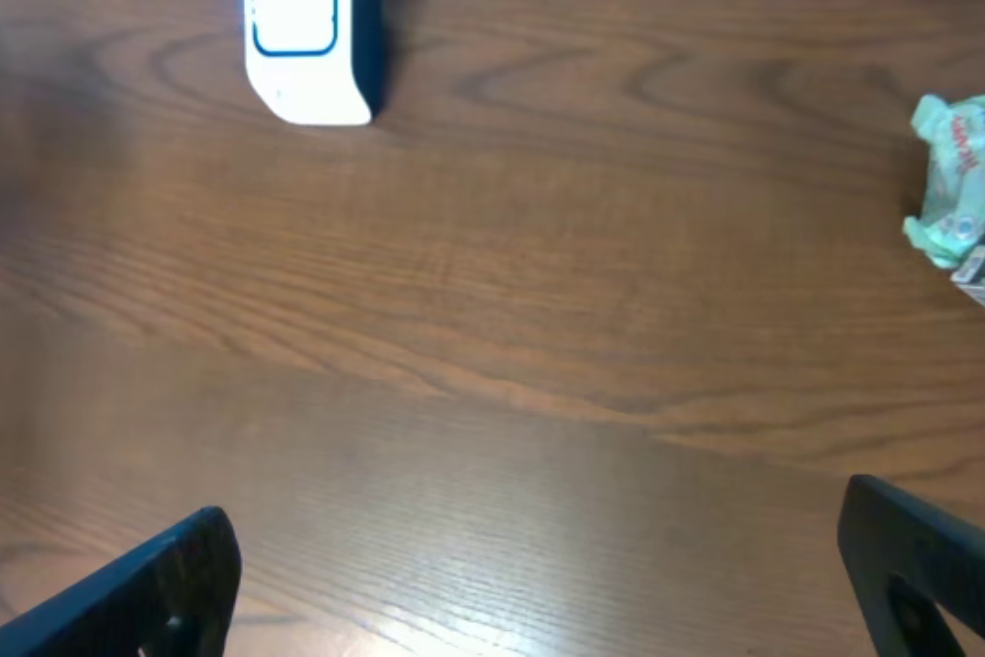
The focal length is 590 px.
### To center the gripper on the thin mint-green packet near (976,130), go left or right?
Right.

### How far does the TCP still need to travel forward to reach the level of the thin mint-green packet near (976,130)?
12.2 inches.

### To get the thin mint-green packet near (976,130) straight ahead of the gripper, up or down in its camera view?
Up.

